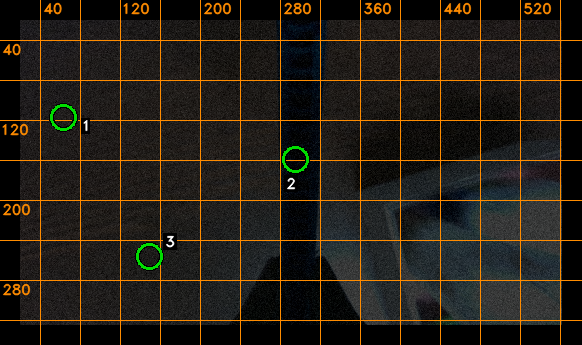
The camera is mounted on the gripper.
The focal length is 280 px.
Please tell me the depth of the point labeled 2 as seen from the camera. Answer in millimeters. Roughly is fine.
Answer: 66 mm
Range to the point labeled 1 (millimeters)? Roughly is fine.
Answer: 282 mm
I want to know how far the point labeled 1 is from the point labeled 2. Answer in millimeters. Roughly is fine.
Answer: 320 mm
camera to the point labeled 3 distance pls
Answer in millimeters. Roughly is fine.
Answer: 291 mm
